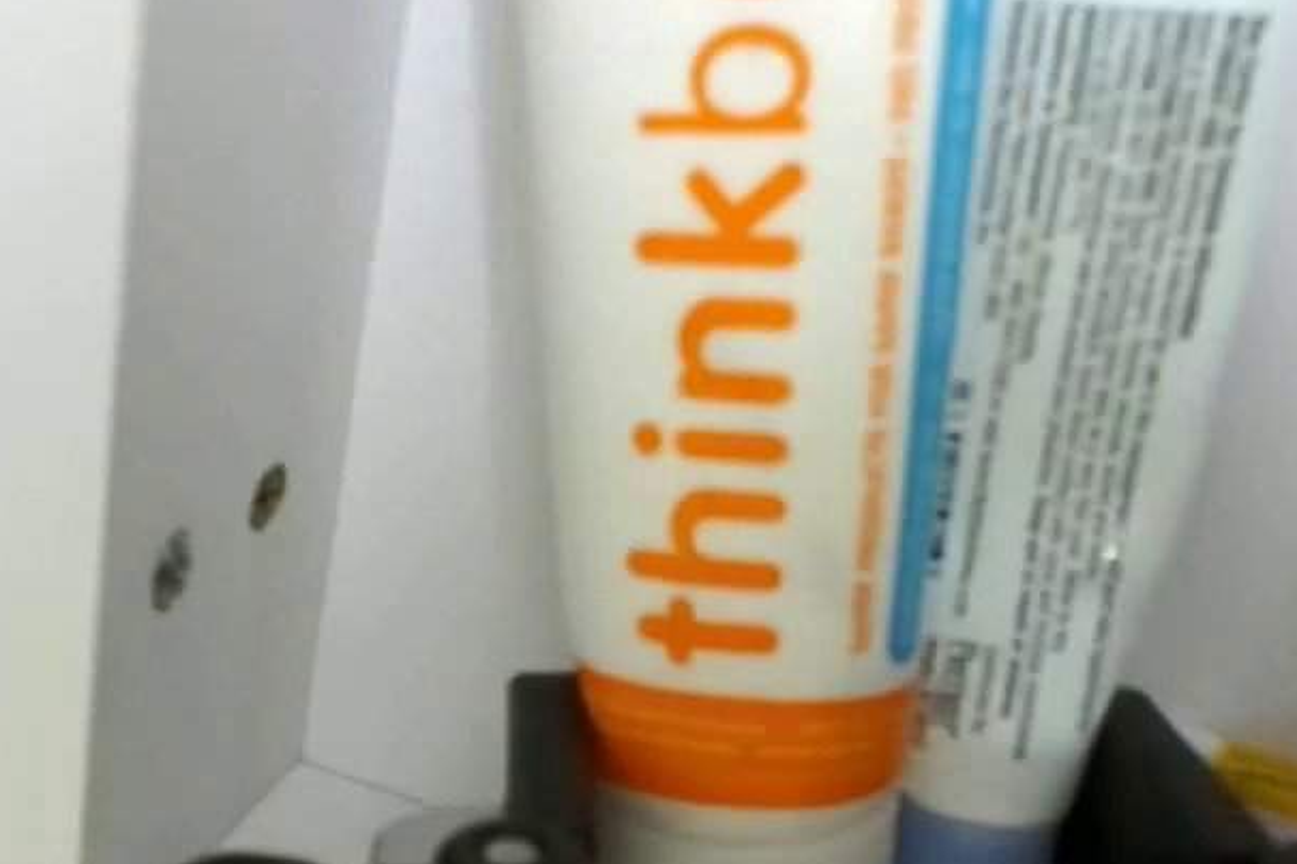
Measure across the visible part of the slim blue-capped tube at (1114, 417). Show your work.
Real size ≈ 2.3 cm
Edge pixels: (949, 392), (1205, 431)
Size in pixels = √((1205 - 949)² + (431 - 392)²) = 259 px
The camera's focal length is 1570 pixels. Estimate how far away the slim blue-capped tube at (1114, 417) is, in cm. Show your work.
Depth = focal length · real size / size in pixels = 1570 · 2.3 / 259 = 13.9 cm
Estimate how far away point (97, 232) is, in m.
0.124
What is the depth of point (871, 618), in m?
0.148
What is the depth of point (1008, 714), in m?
0.157
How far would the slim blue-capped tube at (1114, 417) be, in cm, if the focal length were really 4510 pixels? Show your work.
Depth = focal length · real size / size in pixels = 4510 · 2.3 / 259 = 40.1 cm
